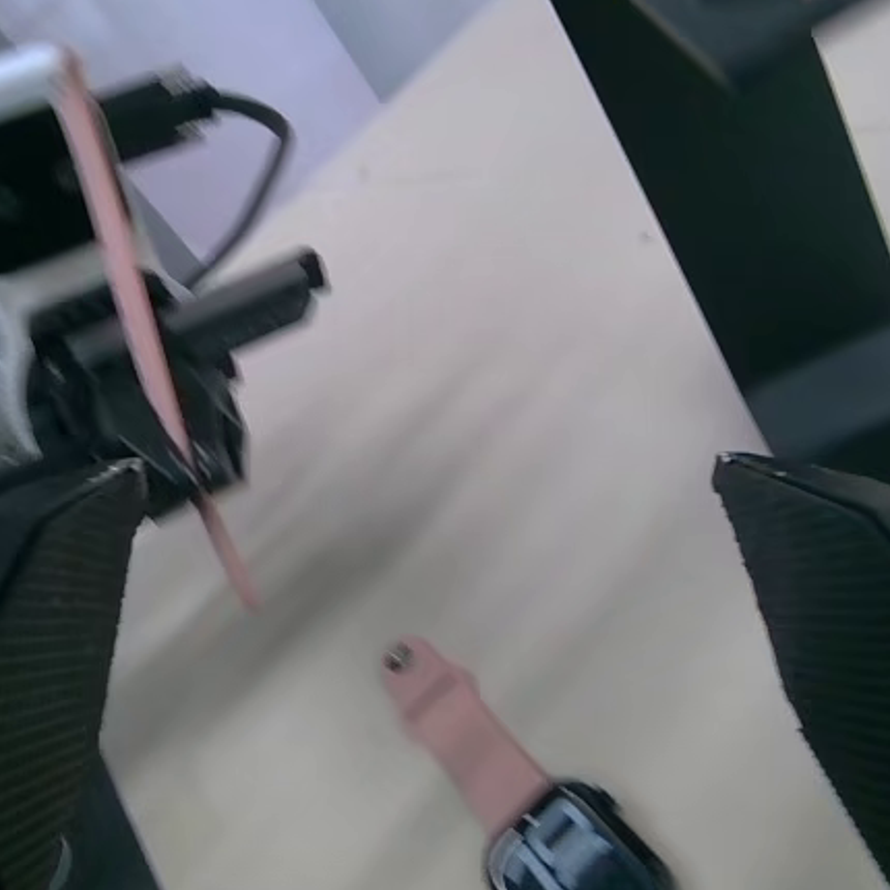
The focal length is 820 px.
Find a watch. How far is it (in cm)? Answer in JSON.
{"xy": [561, 837], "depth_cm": 19.1}
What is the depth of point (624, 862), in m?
0.18
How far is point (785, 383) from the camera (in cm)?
24.7
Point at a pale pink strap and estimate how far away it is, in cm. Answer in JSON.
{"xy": [497, 775], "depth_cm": 22.6}
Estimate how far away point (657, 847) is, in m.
0.19
